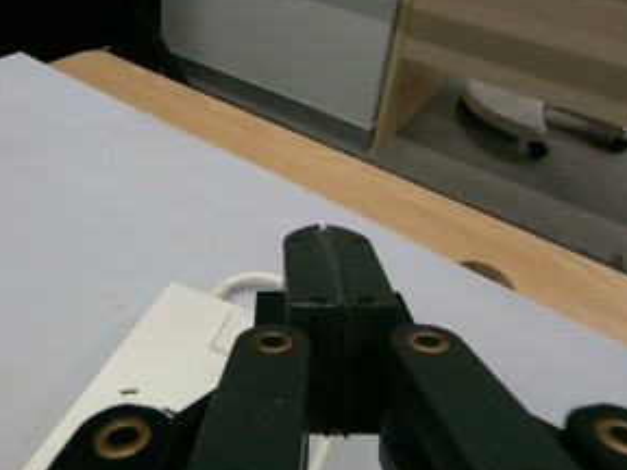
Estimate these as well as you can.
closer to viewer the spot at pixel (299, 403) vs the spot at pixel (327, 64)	The spot at pixel (299, 403).
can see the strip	Yes.
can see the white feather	No.
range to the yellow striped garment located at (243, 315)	No yellow striped garment visible.
